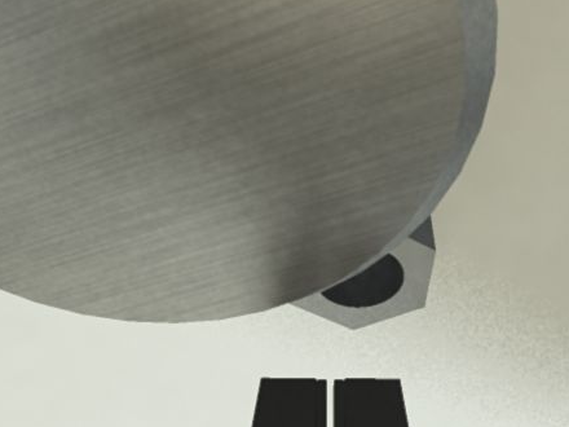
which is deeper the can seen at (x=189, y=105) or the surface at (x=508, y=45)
The more distant is the surface at (x=508, y=45).
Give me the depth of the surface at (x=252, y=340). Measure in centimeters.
Looks like 16.9 centimeters.
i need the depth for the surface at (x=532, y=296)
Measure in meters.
0.156 meters from the camera.
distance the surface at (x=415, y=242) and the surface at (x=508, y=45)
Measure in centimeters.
My estimate is 3.5 centimeters.
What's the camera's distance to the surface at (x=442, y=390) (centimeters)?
17.9 centimeters from the camera.
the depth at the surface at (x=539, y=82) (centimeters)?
12.1 centimeters from the camera.
